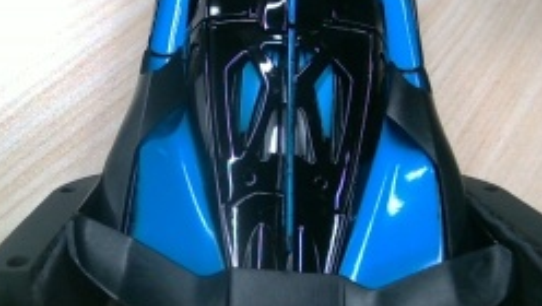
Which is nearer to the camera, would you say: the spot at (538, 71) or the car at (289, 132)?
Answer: The car at (289, 132).
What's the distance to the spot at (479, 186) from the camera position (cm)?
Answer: 8.9 cm.
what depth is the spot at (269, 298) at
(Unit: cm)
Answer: 6.4 cm.
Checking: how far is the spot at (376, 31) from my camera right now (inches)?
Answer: 3.7 in.
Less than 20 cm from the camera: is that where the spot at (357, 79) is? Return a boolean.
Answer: True
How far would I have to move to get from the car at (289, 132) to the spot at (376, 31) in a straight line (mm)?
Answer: 30 mm.
